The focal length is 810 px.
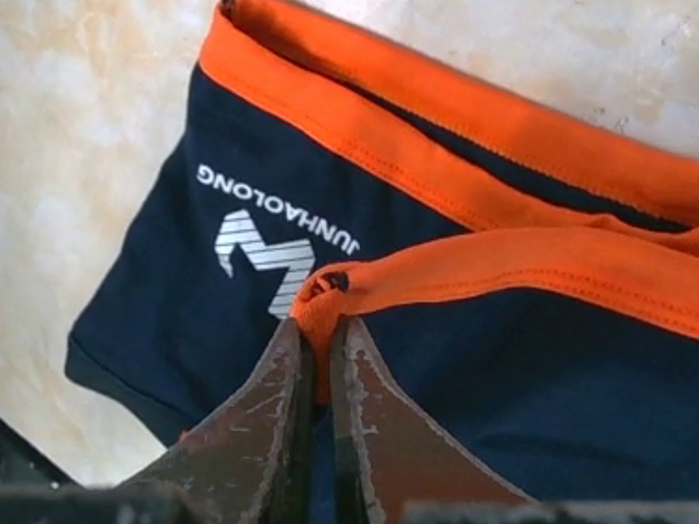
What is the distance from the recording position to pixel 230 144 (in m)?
0.26

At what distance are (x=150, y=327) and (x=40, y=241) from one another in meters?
0.07

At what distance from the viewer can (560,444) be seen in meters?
0.23

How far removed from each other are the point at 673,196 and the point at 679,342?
0.04 meters

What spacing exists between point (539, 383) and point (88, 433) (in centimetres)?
22.5

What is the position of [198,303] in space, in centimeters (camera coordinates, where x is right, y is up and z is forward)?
(-5.6, -1.5, 29.9)

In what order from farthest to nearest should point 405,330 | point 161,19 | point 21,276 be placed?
point 21,276 > point 161,19 > point 405,330

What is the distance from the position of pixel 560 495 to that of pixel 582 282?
0.07 meters

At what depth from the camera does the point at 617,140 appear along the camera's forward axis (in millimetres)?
211

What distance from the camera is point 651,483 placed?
225 mm

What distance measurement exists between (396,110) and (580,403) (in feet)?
0.32

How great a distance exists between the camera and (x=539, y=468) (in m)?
0.24

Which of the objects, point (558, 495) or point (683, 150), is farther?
point (558, 495)

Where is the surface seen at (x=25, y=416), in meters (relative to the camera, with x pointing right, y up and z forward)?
(-0.154, -0.073, 0.386)

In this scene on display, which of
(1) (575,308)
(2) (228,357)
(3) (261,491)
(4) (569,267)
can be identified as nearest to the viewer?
(3) (261,491)

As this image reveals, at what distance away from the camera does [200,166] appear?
271 millimetres

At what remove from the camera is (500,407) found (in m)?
0.23

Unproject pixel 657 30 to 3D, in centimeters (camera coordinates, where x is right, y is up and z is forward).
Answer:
(7.8, 5.9, 20.1)

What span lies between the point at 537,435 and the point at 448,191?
0.07m

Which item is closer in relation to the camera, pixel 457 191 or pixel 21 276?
pixel 457 191

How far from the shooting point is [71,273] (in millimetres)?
338

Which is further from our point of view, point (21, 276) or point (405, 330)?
point (21, 276)

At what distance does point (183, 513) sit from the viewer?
3.8 cm
